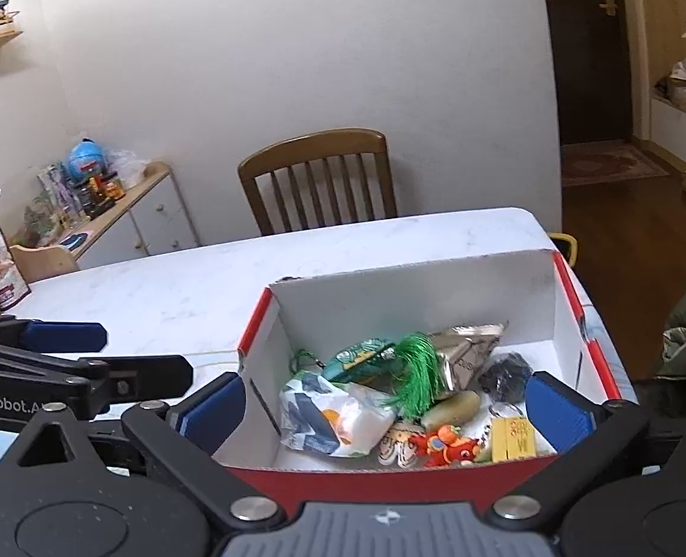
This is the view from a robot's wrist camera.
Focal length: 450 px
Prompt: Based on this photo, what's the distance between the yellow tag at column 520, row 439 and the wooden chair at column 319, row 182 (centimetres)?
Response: roughly 115.4 centimeters

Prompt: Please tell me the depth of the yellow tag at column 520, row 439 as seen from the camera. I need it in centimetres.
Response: roughly 27.6 centimeters

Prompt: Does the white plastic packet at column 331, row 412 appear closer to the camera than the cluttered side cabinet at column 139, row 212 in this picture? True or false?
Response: true

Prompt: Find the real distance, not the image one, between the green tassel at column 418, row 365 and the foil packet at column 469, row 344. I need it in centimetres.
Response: roughly 4.8 centimeters

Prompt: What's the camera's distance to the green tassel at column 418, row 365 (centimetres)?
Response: roughly 36.2 centimeters

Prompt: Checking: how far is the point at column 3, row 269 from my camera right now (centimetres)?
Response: roughly 83.2 centimeters

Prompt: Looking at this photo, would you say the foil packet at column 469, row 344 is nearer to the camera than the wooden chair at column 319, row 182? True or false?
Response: true

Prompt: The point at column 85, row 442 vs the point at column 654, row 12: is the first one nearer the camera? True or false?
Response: true

